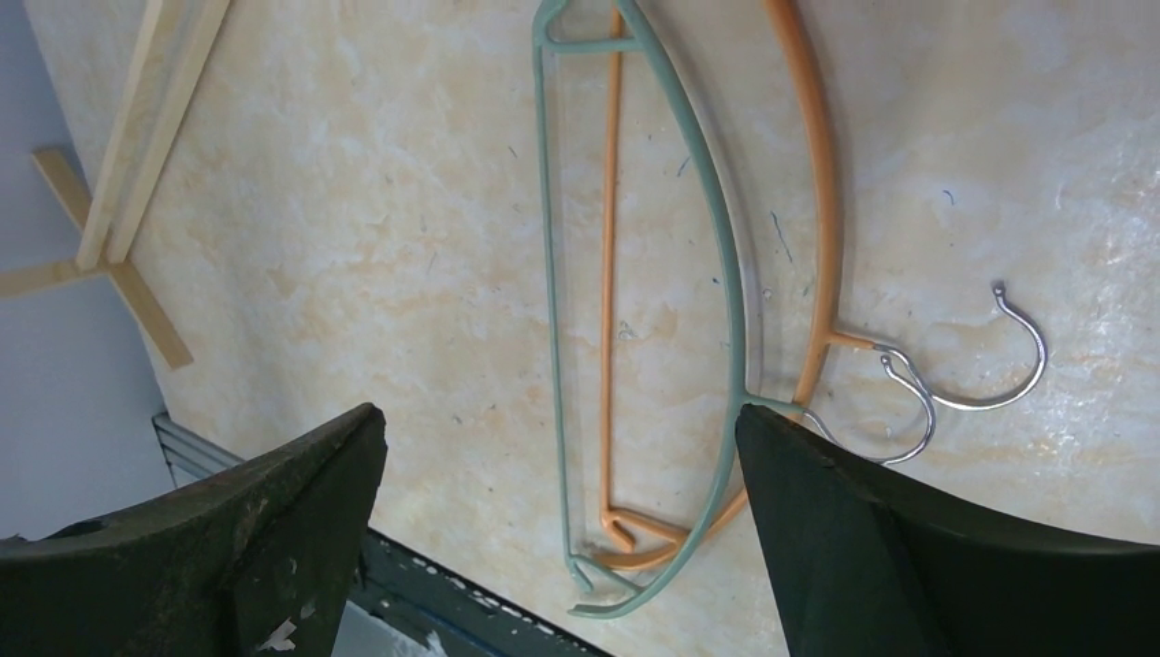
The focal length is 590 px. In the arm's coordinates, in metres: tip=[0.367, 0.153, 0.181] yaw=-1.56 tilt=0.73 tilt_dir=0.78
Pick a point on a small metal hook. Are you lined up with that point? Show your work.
Small metal hook: pixel (960, 403)
Spot straight below the gripper: (753, 271)
Error right in the image ~ 0.095 m
Error up in the image ~ -0.044 m
Image right, in the arm's axes = (cos(yaw), sin(yaw)) = (cos(-1.56), sin(-1.56)) = (0.011, -1.000)
Image up, in the arm's axes = (-sin(yaw), cos(yaw)) = (1.000, 0.011)
Move = error right * image right + error up * image up = 0.095 * (0.011, -1.000) + (-0.044) * (1.000, 0.011) = (-0.043, -0.095) m
Target = tip + move = (0.367, 0.153) + (-0.043, -0.095) = (0.324, 0.058) m
Length of the move = sqrt((-0.043)**2 + (-0.095)**2) = 0.104 m
Lined up (within 0.02 m)? 0.104 >= 0.02, so no
